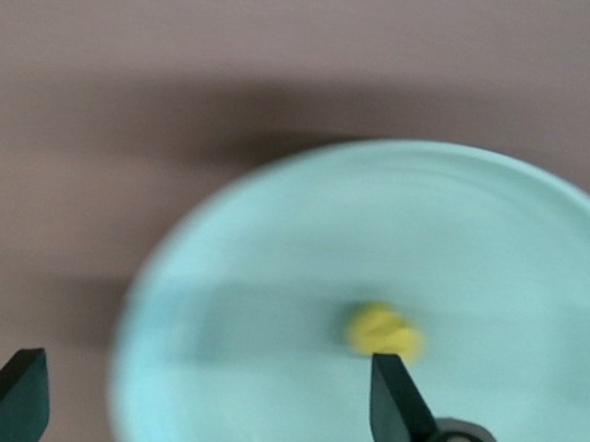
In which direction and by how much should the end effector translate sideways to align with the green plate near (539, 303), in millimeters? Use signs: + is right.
118
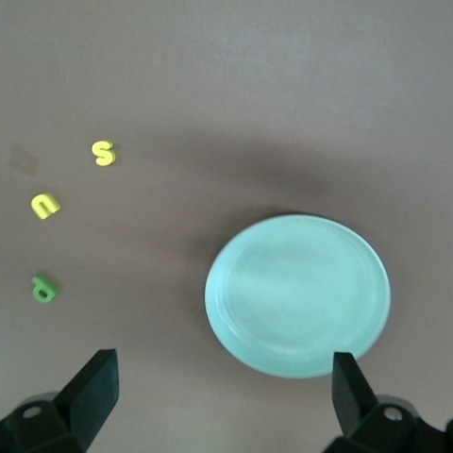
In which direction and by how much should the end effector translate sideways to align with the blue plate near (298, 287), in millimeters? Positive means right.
64
